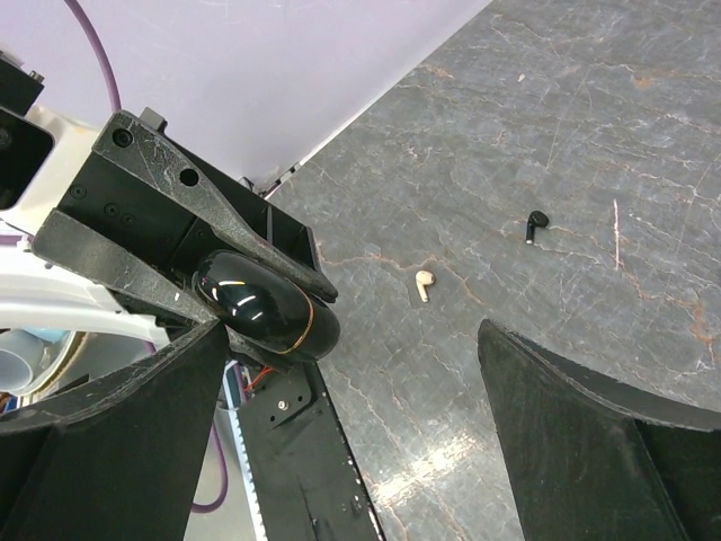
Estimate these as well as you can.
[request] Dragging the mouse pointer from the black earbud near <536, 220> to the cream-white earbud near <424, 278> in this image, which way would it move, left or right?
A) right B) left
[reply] B
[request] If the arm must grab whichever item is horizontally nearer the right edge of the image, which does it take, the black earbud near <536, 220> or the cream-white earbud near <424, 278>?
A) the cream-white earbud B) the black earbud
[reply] B
